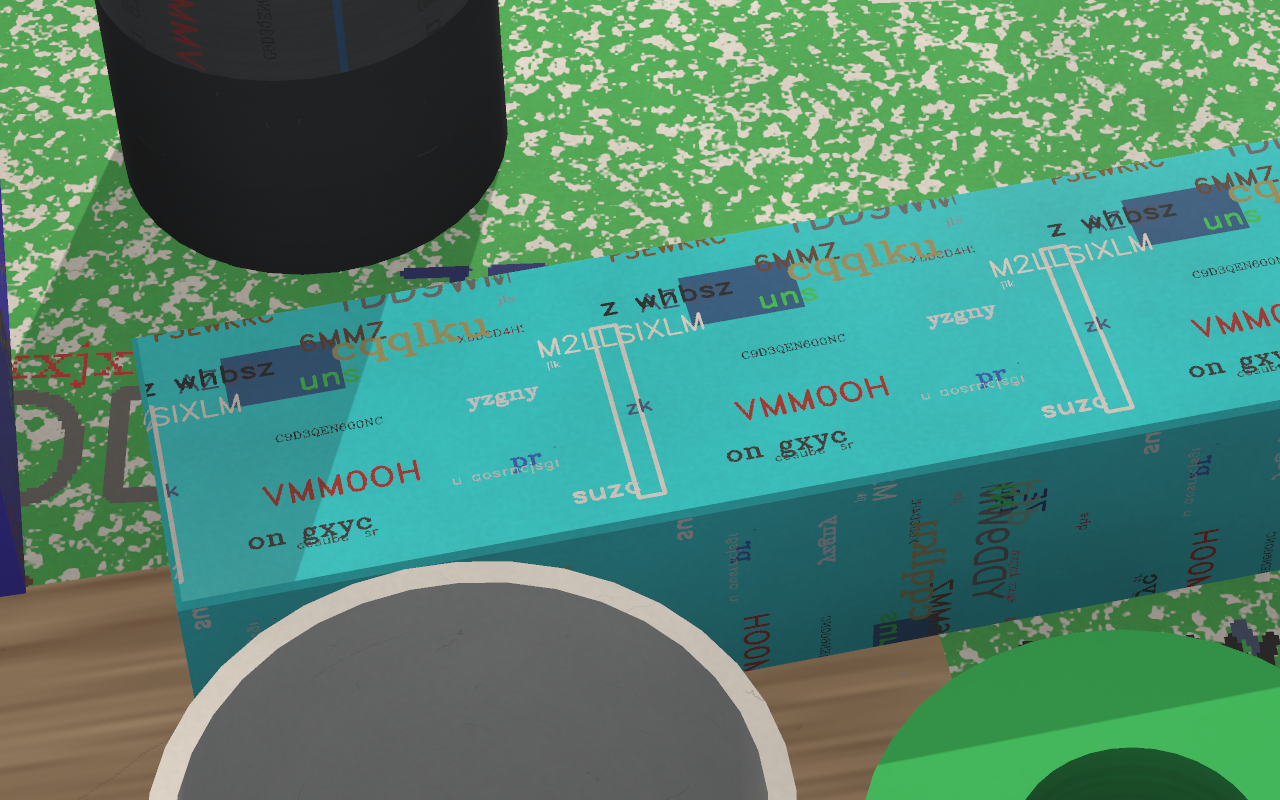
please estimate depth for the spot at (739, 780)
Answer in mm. about 389 millimeters
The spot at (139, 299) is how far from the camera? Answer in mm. about 533 millimeters
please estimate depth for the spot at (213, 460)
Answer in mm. about 463 millimeters
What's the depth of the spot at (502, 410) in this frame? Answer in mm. about 468 millimeters
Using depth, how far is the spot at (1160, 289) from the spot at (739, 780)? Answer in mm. about 122 millimeters
